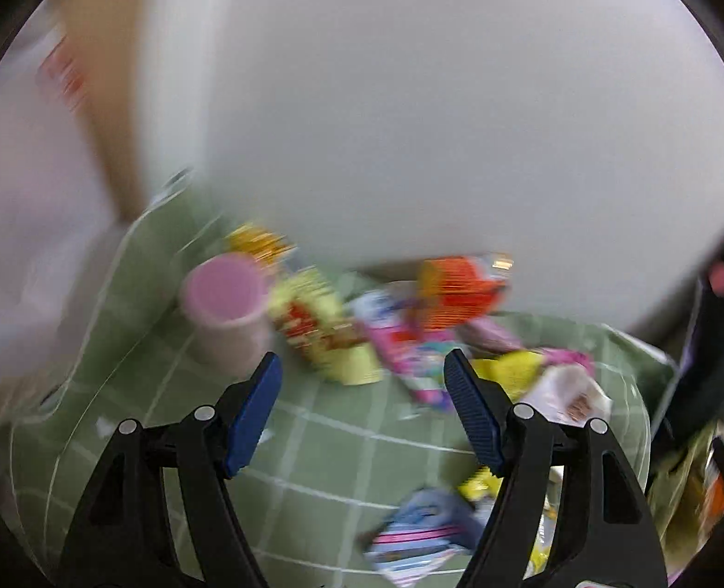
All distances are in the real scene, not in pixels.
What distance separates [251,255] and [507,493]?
0.672 ft

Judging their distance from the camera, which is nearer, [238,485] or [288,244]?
[238,485]

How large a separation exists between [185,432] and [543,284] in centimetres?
26.5

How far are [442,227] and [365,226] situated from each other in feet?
0.188

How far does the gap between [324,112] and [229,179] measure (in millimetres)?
94

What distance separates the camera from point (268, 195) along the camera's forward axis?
0.658 ft

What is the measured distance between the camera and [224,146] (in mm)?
173

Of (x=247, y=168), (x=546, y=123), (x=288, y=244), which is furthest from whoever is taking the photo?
(x=288, y=244)

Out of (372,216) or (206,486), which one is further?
(372,216)

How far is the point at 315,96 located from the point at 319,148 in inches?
1.43

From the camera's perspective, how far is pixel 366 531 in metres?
0.132

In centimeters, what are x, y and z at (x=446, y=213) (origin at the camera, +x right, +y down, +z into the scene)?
(5.9, -5.7, 18.9)

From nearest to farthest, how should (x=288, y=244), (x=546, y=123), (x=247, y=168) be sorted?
(x=546, y=123), (x=247, y=168), (x=288, y=244)

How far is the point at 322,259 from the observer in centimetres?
23.7

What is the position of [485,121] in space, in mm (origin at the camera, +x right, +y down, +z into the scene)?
(75, -104, 137)

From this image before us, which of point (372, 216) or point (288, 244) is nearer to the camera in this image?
point (372, 216)

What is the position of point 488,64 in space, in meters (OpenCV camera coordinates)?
(0.073, -0.131, 0.110)

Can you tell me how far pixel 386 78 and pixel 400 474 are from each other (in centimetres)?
24.9

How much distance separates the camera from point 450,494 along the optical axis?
15.9 centimetres

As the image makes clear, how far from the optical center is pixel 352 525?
133 millimetres

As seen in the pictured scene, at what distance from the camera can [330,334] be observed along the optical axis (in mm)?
184

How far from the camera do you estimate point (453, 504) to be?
0.499 feet

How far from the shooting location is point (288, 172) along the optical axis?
7.26 inches
